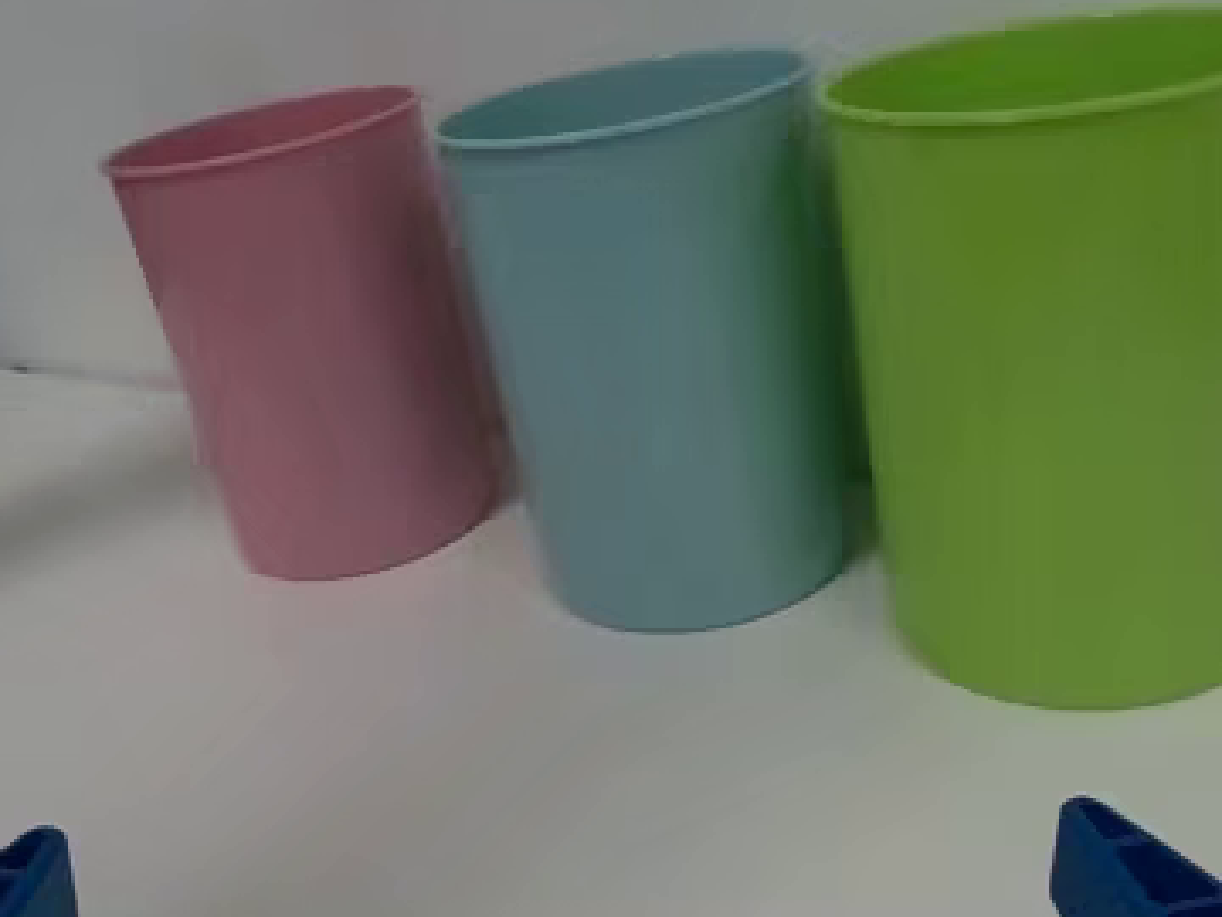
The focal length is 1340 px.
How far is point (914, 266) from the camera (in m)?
0.431
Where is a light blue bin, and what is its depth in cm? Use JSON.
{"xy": [653, 334], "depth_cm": 50.6}
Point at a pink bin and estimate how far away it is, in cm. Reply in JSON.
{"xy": [317, 334], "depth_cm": 62.7}
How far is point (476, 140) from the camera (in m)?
0.577
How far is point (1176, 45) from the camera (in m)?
0.469
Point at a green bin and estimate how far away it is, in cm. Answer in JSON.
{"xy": [1084, 348], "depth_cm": 40.8}
